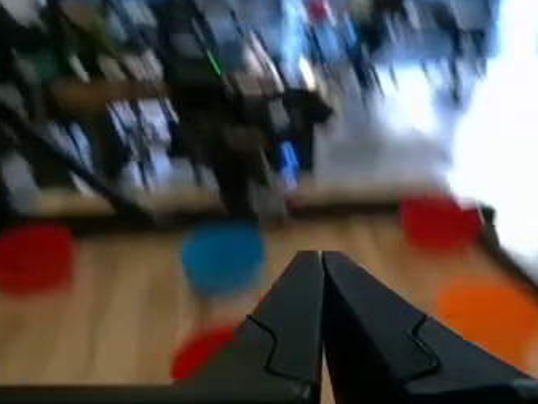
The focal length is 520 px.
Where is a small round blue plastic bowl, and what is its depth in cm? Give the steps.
Location: (222, 249)
Edge pixels: (183, 263), (264, 256)
Size in pixels = √((264 − 183)² + (263 − 256)²) = 81 px
Physical size ≈ 10.8 cm
Depth = focal length × physical size ÷ size in pixels = 520 × 10.8 ÷ 81 = 69.3 cm
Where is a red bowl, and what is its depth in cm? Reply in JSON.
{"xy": [31, 254], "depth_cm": 69.1}
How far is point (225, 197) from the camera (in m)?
0.829
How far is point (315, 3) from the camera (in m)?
3.666
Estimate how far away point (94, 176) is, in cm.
79.0
